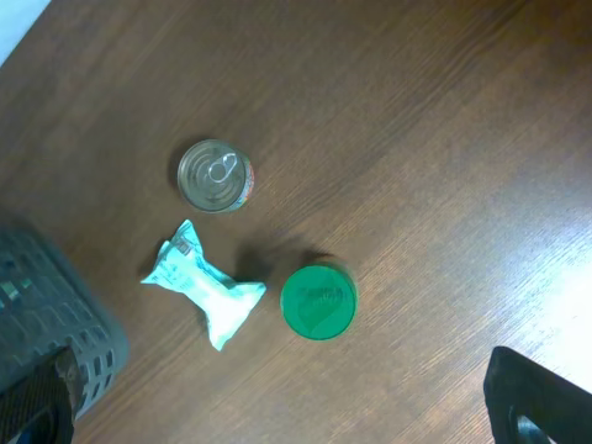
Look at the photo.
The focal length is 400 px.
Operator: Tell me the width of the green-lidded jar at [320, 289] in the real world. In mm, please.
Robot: The green-lidded jar at [320, 289] is roughly 69 mm across.
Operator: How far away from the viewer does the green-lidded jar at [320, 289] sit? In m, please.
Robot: From the viewpoint of this photo, the green-lidded jar at [320, 289] is 0.346 m away.
